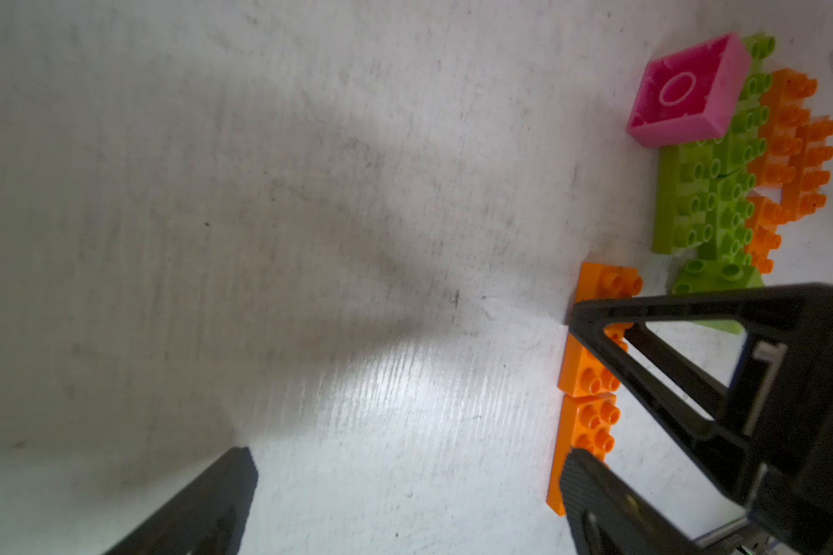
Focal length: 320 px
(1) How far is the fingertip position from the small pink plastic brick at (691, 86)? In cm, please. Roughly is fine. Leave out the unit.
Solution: 18
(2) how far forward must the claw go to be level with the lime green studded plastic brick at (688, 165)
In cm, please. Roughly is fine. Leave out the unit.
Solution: 11
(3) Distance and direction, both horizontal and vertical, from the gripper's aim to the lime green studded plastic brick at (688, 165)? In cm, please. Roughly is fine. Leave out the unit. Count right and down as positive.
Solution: [+14, -7]
